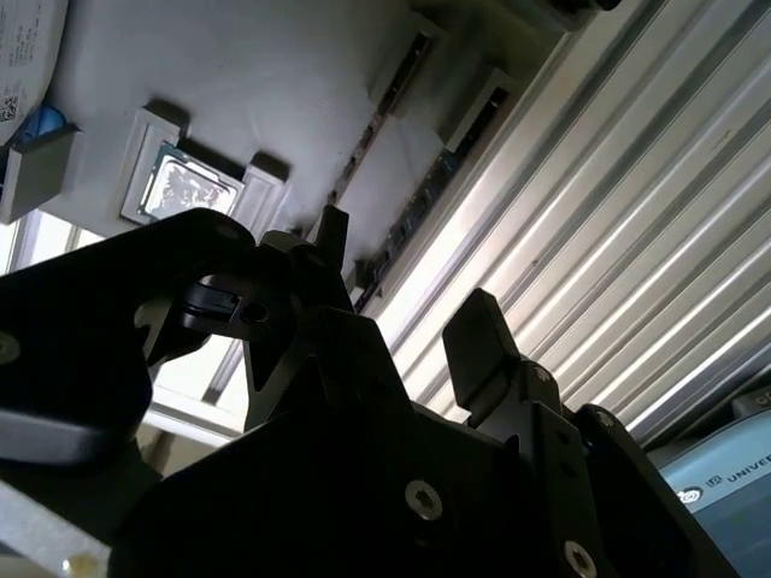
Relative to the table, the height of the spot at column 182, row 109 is zero centimetres.
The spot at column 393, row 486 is eighteen centimetres above the table.
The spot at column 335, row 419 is sixteen centimetres above the table.
